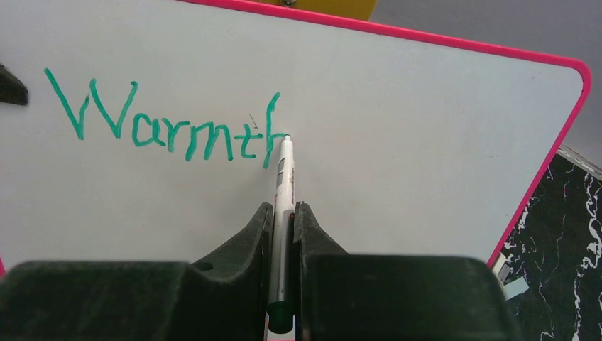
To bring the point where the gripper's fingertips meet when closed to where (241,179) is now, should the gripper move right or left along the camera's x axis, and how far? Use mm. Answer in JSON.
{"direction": "left", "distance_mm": 35}

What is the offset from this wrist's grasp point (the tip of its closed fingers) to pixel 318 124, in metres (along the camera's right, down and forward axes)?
(0.019, -0.051, 0.060)

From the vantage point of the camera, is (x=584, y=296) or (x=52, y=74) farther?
(x=584, y=296)

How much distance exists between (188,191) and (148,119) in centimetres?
5.6

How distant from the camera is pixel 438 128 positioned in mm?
220

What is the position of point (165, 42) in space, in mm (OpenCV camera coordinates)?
(-79, -76, 176)

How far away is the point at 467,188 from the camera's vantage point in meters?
0.247

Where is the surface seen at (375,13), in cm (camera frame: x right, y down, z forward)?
(13.5, -29.4, 56.0)

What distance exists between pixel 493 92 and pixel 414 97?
0.057m

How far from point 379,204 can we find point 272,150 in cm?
9.6

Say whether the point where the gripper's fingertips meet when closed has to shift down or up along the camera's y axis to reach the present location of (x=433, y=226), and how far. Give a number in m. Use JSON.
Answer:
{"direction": "down", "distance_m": 0.027}

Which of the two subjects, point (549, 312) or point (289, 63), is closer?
point (289, 63)

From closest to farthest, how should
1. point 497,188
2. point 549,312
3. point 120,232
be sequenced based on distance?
point 120,232 < point 497,188 < point 549,312

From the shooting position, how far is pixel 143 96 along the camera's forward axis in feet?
0.618

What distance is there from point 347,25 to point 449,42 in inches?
2.65

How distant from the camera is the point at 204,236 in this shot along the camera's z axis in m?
0.239

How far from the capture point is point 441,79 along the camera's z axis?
8.05 inches

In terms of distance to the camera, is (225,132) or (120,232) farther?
(120,232)

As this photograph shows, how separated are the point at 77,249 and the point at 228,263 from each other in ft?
0.728

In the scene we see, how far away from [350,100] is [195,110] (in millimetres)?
101

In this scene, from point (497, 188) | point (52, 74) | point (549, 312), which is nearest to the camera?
point (52, 74)

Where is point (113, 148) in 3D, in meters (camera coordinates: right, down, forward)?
(-0.123, -0.017, 0.201)

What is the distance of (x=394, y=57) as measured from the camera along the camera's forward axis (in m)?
0.195

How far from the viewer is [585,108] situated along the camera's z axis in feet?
1.621

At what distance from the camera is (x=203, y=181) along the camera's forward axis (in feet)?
0.715

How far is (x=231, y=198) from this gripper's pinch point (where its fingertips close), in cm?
8.9

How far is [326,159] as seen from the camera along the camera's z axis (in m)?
0.221
